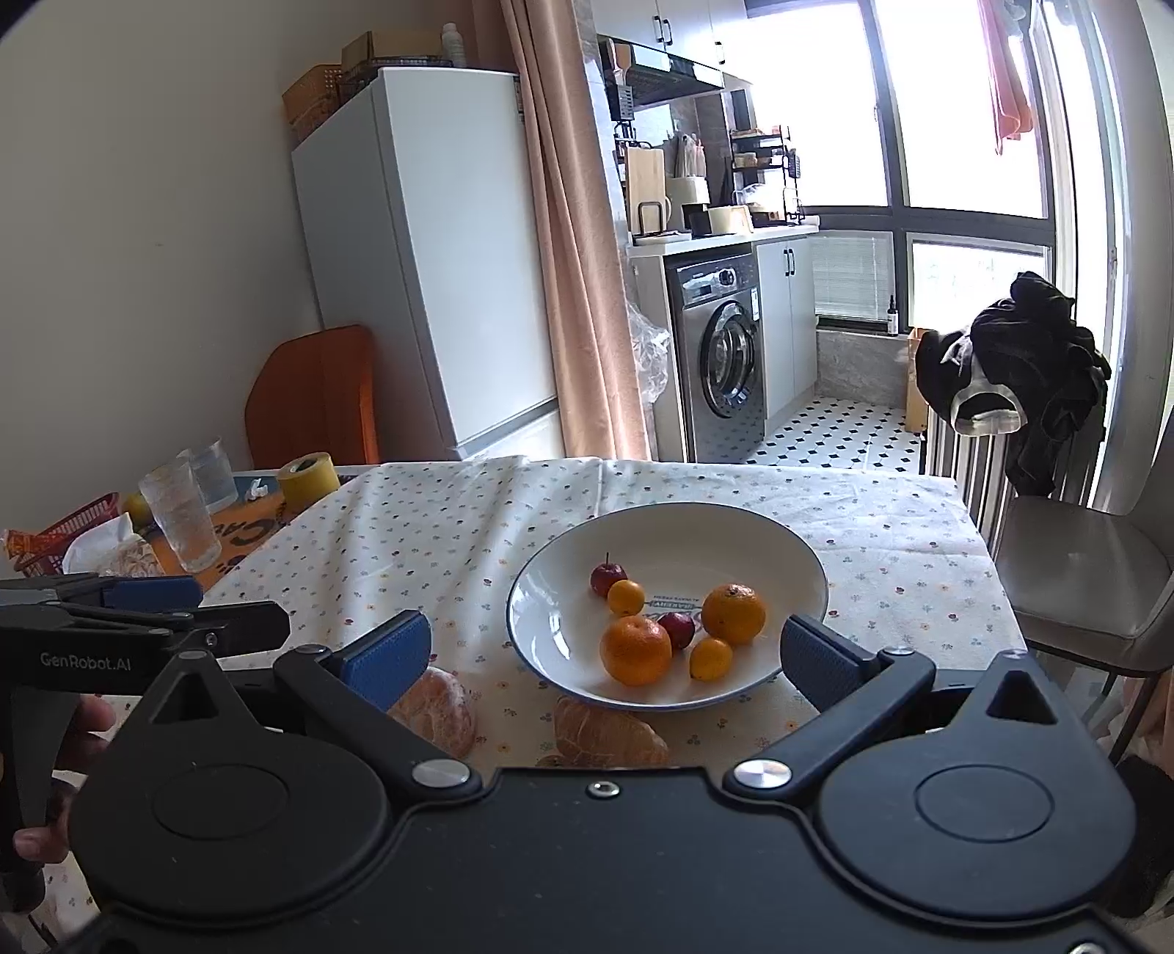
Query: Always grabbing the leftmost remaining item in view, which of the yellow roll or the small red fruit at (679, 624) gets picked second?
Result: the small red fruit
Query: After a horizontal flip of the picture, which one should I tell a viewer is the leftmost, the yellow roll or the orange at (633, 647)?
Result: the orange
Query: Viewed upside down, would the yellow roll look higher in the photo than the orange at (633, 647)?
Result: no
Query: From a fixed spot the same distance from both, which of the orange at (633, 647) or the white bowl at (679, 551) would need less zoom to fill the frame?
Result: the white bowl
